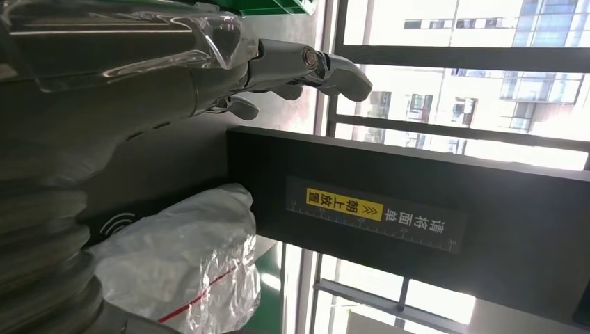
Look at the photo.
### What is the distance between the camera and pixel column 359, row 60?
2127 mm

